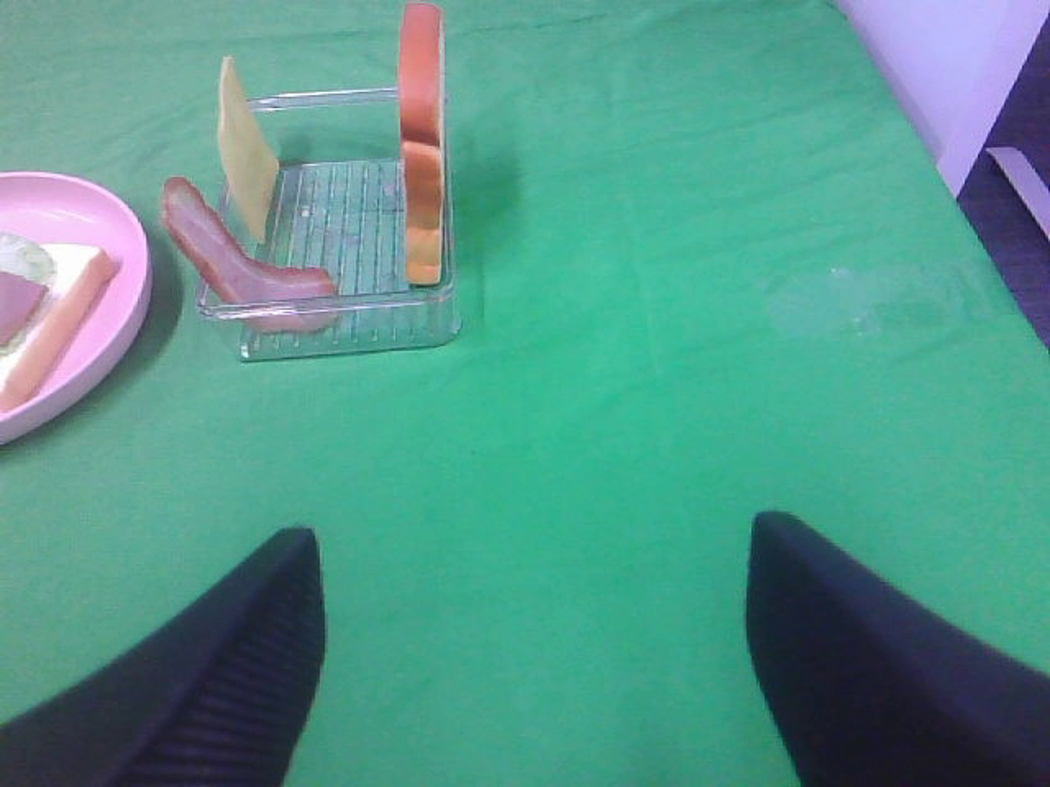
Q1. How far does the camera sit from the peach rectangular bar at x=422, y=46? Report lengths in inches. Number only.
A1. 16.1

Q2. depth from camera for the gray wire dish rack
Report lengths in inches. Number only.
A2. 20.8

